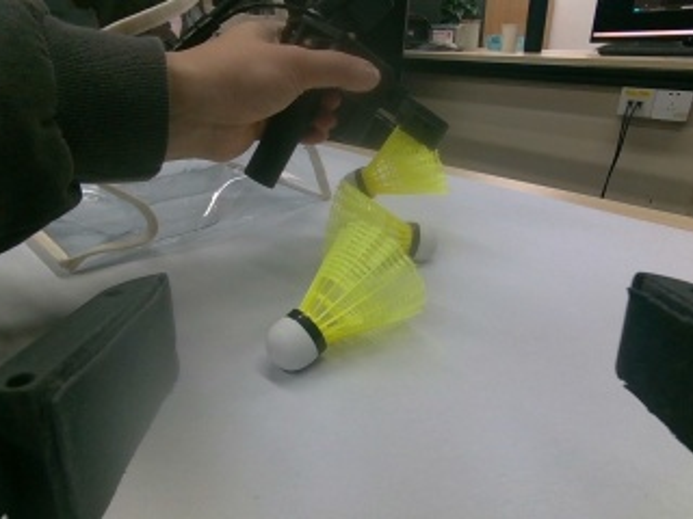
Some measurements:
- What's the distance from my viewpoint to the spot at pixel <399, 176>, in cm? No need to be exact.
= 37
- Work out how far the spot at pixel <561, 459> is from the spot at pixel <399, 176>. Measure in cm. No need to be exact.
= 24
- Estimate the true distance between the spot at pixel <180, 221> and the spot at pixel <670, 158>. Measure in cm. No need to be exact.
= 146
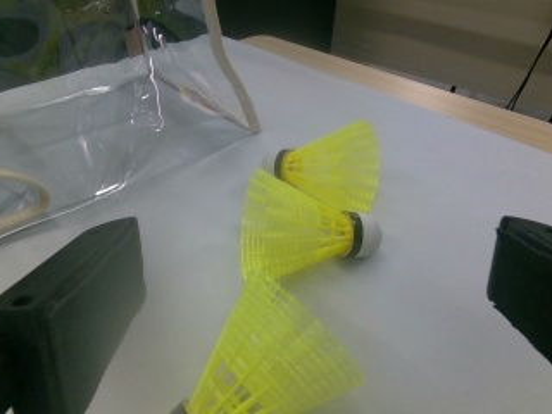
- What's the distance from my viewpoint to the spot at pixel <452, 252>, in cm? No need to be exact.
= 23
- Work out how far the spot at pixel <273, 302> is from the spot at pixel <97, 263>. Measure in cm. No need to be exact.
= 8
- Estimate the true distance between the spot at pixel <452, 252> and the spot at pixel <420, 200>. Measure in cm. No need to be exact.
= 5
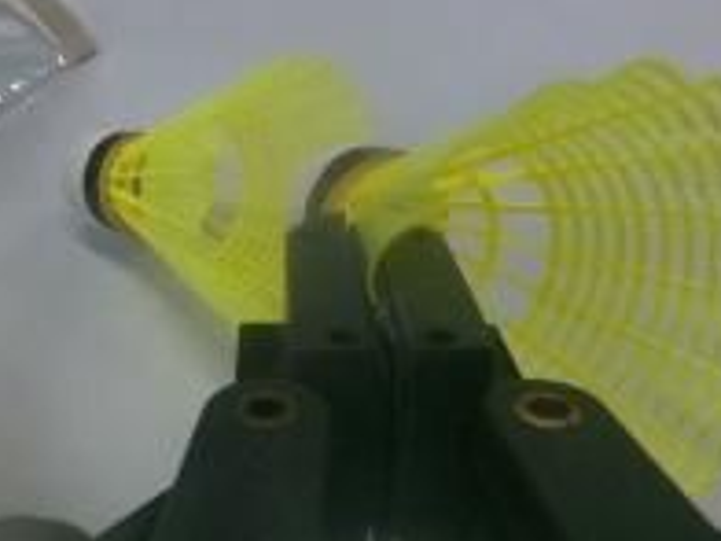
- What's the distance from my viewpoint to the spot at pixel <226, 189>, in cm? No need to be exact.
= 20
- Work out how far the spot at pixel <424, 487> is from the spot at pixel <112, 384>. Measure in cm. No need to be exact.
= 13
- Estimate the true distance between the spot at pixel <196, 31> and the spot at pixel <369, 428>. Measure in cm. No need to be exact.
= 22
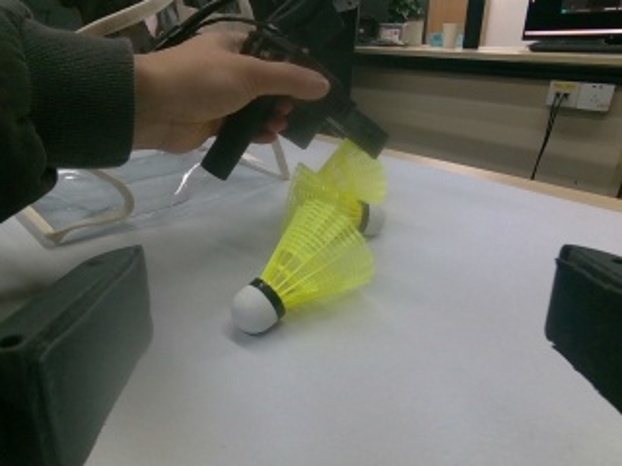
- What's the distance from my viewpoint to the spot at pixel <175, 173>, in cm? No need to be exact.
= 48
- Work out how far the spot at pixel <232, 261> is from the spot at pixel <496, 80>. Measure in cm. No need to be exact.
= 149
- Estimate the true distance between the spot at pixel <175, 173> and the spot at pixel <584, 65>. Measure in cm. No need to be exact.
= 137
